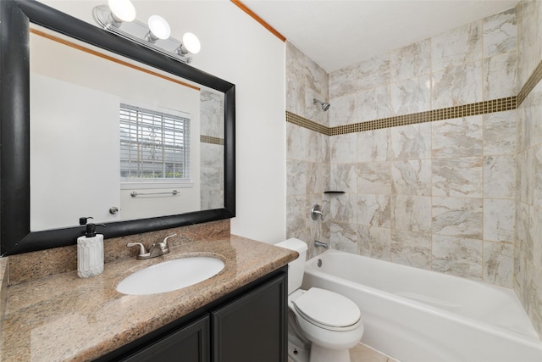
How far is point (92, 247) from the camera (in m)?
0.83
